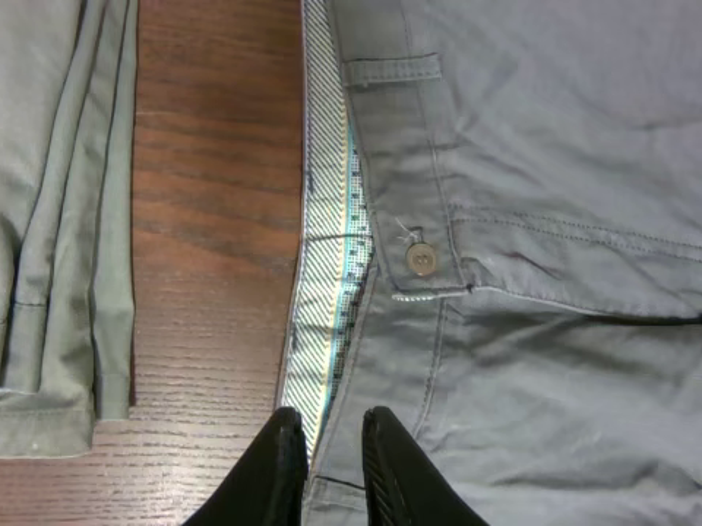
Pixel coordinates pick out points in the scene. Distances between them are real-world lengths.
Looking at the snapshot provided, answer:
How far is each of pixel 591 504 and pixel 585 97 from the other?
0.218 meters

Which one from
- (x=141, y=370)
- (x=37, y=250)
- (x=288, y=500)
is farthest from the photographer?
(x=141, y=370)

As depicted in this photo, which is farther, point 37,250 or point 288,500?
point 37,250

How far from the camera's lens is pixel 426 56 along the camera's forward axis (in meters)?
0.237

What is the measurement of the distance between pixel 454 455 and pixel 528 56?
0.682 feet

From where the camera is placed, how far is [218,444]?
21.4cm

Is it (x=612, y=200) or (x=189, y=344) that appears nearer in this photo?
(x=189, y=344)

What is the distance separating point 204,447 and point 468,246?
15.8 cm

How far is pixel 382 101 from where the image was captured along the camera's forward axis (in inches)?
9.22

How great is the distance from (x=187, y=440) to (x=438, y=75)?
8.35 inches

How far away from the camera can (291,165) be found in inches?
8.76

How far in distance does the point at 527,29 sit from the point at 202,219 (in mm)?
191

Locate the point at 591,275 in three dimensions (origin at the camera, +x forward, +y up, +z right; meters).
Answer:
(0.255, -0.007, 0.127)

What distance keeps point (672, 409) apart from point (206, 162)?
0.275 meters

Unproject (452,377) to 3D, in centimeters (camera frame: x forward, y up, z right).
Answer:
(23.5, -5.6, 5.0)

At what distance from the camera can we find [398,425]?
0.083 meters

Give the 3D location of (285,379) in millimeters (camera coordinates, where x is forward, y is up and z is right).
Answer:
(221, -54, -31)

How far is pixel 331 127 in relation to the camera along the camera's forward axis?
0.227 meters

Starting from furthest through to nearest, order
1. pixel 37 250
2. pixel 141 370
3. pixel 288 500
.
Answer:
pixel 141 370 > pixel 37 250 > pixel 288 500

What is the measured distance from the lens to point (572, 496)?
0.253m

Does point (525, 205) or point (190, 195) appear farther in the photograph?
point (525, 205)

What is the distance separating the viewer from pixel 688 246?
0.271 metres

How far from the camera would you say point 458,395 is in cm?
23.6
